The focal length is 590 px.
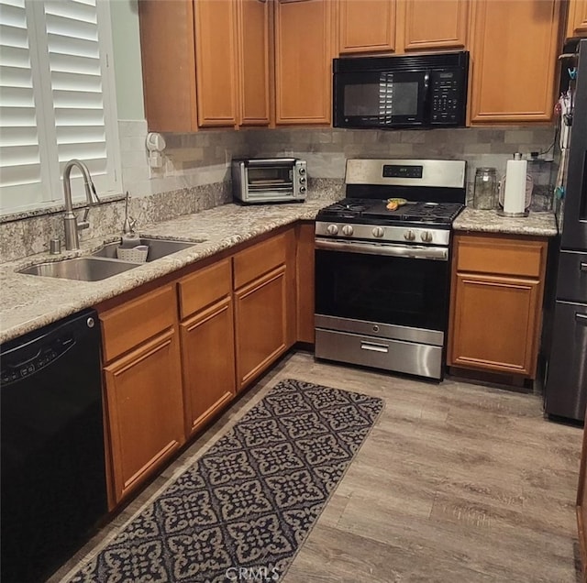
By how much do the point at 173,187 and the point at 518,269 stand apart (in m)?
1.89

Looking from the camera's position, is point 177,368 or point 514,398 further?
point 514,398

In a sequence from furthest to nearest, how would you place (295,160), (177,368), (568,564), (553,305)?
(295,160) → (553,305) → (177,368) → (568,564)

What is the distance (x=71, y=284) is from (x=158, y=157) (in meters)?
1.31

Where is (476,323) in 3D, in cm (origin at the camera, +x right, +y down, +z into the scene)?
(98, 17, 314)

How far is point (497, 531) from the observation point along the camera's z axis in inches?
82.4

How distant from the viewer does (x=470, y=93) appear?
3.19m

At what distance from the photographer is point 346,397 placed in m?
3.09

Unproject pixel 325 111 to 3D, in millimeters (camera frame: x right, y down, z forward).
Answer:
(191, -1089, 3541)

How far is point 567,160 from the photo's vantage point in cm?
262

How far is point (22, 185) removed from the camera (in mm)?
2377

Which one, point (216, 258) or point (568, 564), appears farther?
point (216, 258)

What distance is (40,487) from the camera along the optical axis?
5.64 feet

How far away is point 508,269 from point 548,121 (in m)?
0.83

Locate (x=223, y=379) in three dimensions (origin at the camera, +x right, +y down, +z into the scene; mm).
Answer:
(-332, 414, 2771)

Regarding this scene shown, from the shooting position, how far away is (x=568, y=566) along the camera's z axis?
6.29 feet

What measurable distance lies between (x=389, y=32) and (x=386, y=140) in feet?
2.20

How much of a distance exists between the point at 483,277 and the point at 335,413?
105cm

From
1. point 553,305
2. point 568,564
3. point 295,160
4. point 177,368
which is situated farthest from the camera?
point 295,160

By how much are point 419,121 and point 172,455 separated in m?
2.19

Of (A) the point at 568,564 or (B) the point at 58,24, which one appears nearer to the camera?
(A) the point at 568,564

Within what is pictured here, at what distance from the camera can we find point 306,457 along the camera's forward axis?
8.34 feet

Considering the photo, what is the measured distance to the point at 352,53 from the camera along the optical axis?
11.1 ft
